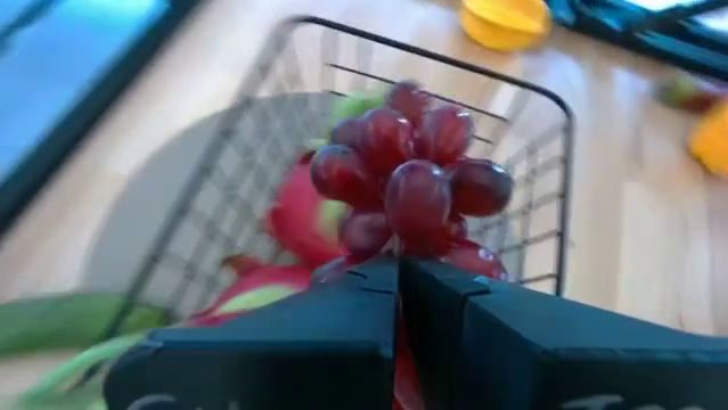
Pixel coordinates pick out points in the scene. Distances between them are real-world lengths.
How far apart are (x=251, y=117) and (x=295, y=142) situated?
56 millimetres

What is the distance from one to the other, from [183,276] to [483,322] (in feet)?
0.973

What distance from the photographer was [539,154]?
40.7cm

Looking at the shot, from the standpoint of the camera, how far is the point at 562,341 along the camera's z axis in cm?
4.4

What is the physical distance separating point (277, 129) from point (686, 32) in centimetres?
54.5

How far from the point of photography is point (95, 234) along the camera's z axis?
12.14 inches

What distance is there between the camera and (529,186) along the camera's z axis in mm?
387

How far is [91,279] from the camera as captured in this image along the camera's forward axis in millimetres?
291

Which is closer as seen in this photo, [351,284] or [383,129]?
[351,284]

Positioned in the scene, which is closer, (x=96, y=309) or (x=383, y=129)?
(x=383, y=129)

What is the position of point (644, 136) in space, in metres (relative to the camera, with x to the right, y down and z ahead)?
(0.338, -0.083, 0.438)

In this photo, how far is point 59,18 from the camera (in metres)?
0.420

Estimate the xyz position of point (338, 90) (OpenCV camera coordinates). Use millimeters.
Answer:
(-28, -130, 419)

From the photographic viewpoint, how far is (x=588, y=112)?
1.452ft

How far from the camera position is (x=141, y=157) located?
34.7 centimetres

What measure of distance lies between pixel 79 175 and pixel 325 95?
247 mm

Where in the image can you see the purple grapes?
[411, 171]
